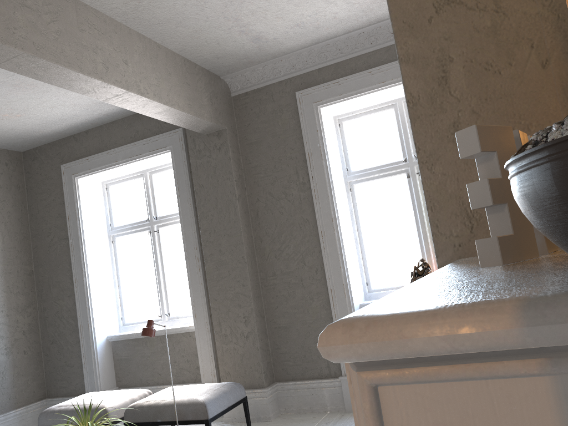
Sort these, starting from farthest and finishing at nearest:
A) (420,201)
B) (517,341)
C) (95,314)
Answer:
(95,314), (420,201), (517,341)

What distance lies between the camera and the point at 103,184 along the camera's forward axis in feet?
20.0

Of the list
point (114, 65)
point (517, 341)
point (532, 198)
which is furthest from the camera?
point (114, 65)

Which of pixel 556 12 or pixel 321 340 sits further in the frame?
pixel 556 12

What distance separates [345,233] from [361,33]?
1.80 m

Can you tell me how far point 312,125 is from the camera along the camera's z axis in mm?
4611

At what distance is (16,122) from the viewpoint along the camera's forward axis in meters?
5.16

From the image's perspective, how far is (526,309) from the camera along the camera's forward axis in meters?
0.21

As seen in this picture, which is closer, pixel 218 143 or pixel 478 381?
pixel 478 381

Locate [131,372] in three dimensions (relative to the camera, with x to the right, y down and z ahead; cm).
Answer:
(-199, 182, 562)

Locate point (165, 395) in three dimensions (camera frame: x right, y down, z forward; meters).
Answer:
(-1.14, 1.49, 4.02)

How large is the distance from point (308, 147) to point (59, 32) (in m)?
2.27

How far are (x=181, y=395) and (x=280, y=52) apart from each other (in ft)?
10.2

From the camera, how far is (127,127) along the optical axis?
5.51 m

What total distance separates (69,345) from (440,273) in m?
6.12

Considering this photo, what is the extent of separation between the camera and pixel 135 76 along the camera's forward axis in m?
3.64

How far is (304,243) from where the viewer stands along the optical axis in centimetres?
462

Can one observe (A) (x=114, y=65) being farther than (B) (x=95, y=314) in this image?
No

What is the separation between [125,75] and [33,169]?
3.27 m

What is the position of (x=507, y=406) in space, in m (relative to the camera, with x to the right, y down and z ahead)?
(0.09, 0.09, 0.23)

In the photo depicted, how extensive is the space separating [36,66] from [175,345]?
3.38 metres

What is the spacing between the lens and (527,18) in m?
0.83

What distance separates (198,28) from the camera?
12.7 feet
